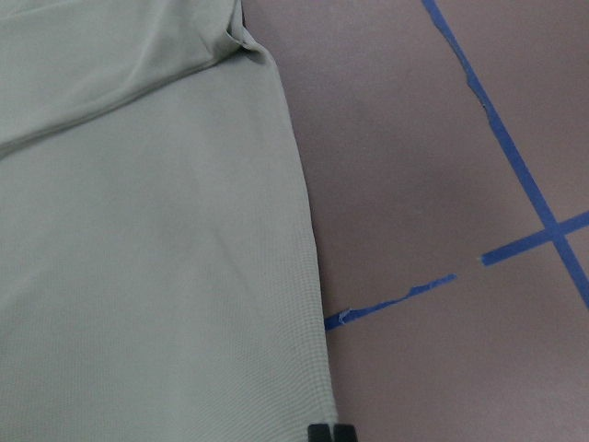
Q1. Please determine how far apart the surface at x=307, y=403 and the surface at x=183, y=326 are.
a) 107 mm
b) 61 mm
c) 324 mm
d) 186 mm
A1. d) 186 mm

Q2. Determine the distance from the surface at x=477, y=249 to the surface at x=171, y=328.
a) 132 mm
b) 69 mm
c) 490 mm
d) 255 mm
A2. d) 255 mm

Q3. Now determine: the surface at x=307, y=403 or the surface at x=318, y=201, which is farther from the camera?
a) the surface at x=307, y=403
b) the surface at x=318, y=201
A3. b) the surface at x=318, y=201

Q4. depth from camera for the surface at x=222, y=157
a) 388 mm
b) 188 mm
A4. a) 388 mm

